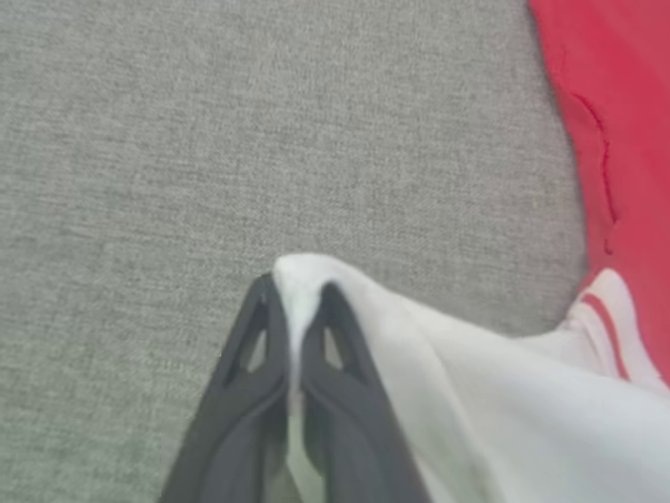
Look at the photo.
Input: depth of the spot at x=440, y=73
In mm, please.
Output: Depth: 190 mm.
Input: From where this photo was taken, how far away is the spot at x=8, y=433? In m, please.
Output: Roughly 0.116 m.
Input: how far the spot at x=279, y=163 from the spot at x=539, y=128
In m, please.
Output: Best guess: 0.080 m.
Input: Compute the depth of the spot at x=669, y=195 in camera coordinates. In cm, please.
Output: Close to 17.3 cm.
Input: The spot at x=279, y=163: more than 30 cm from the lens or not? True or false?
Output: False
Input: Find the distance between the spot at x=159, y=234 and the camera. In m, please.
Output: Estimated at 0.143 m.
